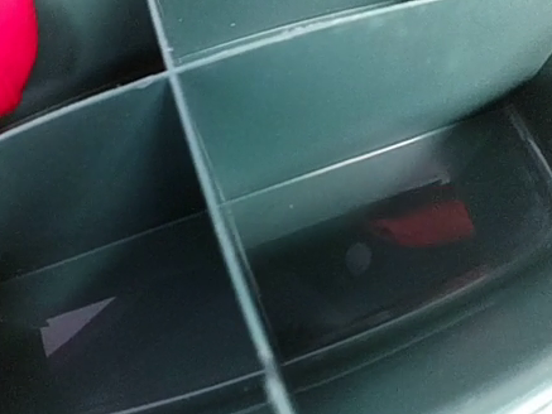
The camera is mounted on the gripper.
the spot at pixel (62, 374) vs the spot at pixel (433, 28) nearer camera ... the spot at pixel (433, 28)
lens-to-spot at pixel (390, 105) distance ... 113 millimeters
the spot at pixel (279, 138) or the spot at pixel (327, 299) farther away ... the spot at pixel (327, 299)
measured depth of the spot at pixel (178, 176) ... 107 millimeters
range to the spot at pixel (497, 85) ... 125 millimeters
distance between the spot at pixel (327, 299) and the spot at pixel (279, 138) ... 52 millimeters
